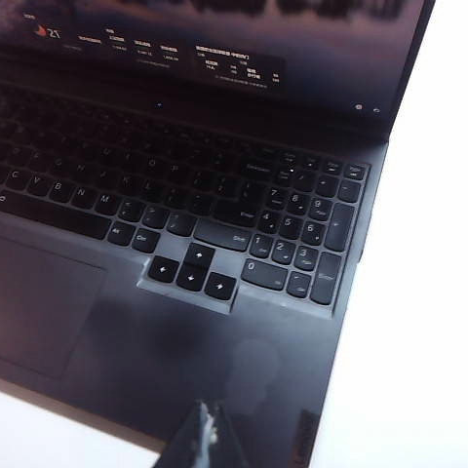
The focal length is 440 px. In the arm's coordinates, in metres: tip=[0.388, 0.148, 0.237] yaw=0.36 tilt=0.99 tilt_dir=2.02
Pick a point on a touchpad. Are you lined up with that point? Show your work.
Touchpad: at (14, 301)
Going straight down, the gripper lands at: (272, 426)
Error right in the picture ≈ -0.175 m
Error up in the picture ≈ 0.073 m
Picture right, in the arm's axes = (cos(yaw), sin(yaw)) = (cos(0.36), sin(0.36)) = (0.936, 0.352)
Picture up, in the arm's axes = (-sin(yaw), cos(yaw)) = (-0.352, 0.936)
Move = error right × picture right + error up × picture up = -0.175 × (0.936, 0.352) + 0.073 × (-0.352, 0.936) = (-0.189, 0.007) m
Goal = tip + move = (0.388, 0.148) + (-0.189, 0.007) = (0.199, 0.155) m
Length of the move = √((-0.189)² + 0.007²) = 0.189 m
Lined up (within 0.02 m)? 0.189 ≥ 0.02, so no
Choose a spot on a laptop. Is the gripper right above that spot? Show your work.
Laptop: at (155, 170)
Going straight down, the gripper lands at: (272, 426)
Error right in the picture ≈ -0.086 m
Error up in the picture ≈ 0.174 m
Picture right, in the arm's axes = (cos(yaw), sin(yaw)) = (cos(0.36), sin(0.36)) = (0.936, 0.352)
Picture up, in the arm's axes = (-sin(yaw), cos(yaw)) = (-0.352, 0.936)
Move = error right × picture right + error up × picture up = -0.086 × (0.936, 0.352) + 0.174 × (-0.352, 0.936) = (-0.142, 0.133) m
Goal = tip + move = (0.388, 0.148) + (-0.142, 0.133) = (0.246, 0.281) m
Length of the move = √((-0.142)² + 0.133²) = 0.195 m
Lined up (within 0.02 m)? 0.195 ≥ 0.02, so no
